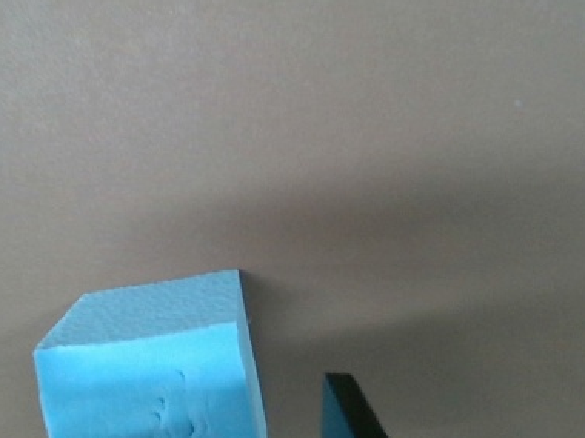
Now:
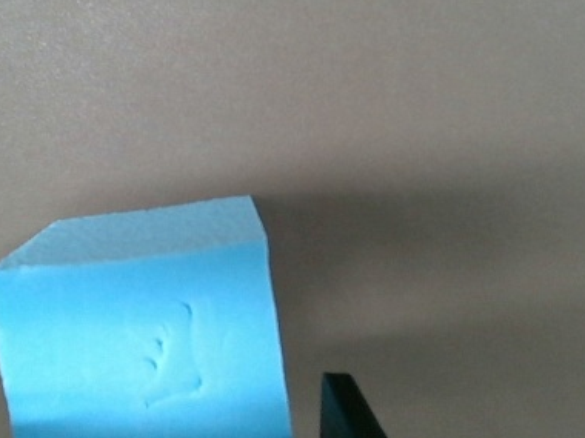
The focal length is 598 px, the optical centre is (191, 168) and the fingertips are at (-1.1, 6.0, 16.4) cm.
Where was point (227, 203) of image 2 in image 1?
[217, 278]
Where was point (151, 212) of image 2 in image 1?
[158, 286]
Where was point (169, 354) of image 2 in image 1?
[169, 409]
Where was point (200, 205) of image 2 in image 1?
[197, 279]
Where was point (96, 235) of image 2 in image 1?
[114, 312]
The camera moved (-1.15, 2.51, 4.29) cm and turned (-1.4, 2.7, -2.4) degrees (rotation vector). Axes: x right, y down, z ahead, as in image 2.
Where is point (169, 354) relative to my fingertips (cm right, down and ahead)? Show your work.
In image 1: (169, 409)
Lens distortion: small
Without the rotation = (169, 409) rotated by (1.4, -2.7, 2.4) degrees = (131, 391)
Parallax in x = 131 - 169 = -38 px
Pixels from centre = 131 - 191 = -60 px
Depth = (focal length × move right - pixels from centre × move ahead) / parallax = (598 × (-1.15) - (-60) × 4.29) / (-38) = (-687.7 - (-257.4)) / (-38) = -430.3 / (-38) = 11.3 cm
Right of the camera = (x - centre x) × depth / focal length = (169 - 191) × 11.3 / 598 = -0.4 cm
Down from the camera = (y - centre y) × depth / focal length = (354 - 168) × 11.3 / 598 = 3.5 cm
From the fingertips = (right, down, depth) - fingertips = (-0.4, 3.5, 11.3) - (-1.1, 6.0, 16.4) = (0.7, -2.5, -5.1) cm
Is that point where the fingertips would close? no
